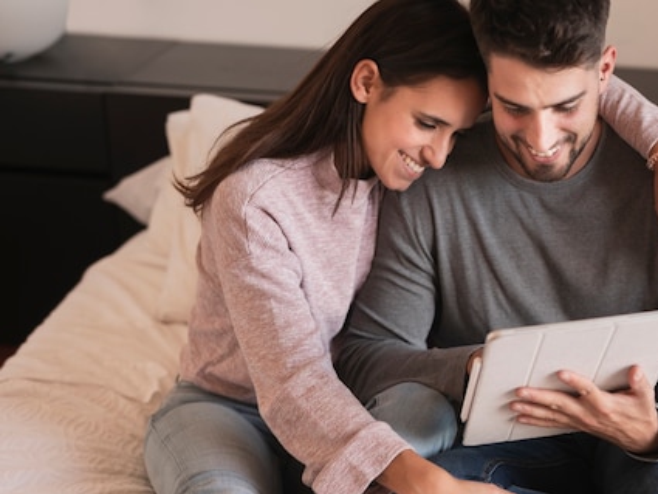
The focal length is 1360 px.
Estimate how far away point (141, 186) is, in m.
2.512
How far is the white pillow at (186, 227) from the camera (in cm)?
233.4
